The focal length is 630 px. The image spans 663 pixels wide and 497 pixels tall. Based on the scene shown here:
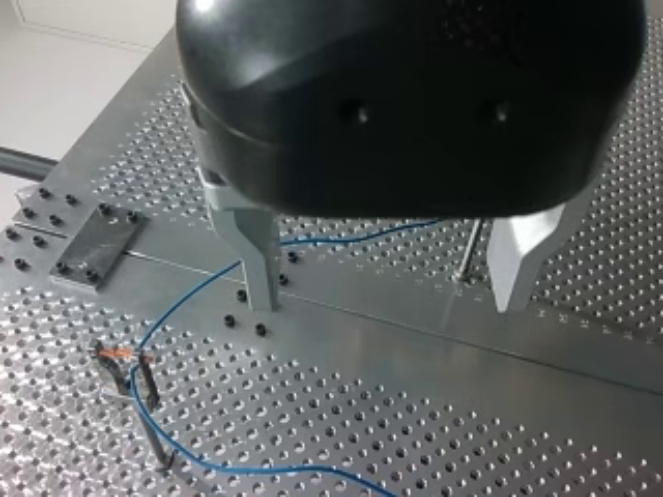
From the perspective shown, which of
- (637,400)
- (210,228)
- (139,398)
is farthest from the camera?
(210,228)

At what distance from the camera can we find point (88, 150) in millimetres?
716

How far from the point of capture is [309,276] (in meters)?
0.613

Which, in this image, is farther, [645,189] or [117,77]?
[117,77]

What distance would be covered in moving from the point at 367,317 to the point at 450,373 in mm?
91

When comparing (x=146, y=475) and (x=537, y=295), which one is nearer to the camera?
(x=146, y=475)

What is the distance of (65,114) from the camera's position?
1.814 meters

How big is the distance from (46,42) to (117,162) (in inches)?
61.95

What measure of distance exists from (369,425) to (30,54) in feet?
6.233

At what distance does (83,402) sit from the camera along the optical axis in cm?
52.0

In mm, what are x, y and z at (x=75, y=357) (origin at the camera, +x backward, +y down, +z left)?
(-547, 94, 221)

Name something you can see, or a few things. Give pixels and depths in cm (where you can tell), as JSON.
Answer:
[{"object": "blue cable", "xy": [204, 282]}, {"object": "bench", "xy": [516, 413], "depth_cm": 52.8}]

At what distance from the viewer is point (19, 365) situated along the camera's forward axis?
54.0 cm

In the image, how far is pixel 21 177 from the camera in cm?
74.2

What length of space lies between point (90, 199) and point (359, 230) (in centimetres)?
28.4

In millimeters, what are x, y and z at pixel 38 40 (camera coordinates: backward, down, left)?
(-2027, -655, 923)

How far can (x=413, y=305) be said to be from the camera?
596mm

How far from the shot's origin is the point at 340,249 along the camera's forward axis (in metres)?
0.637
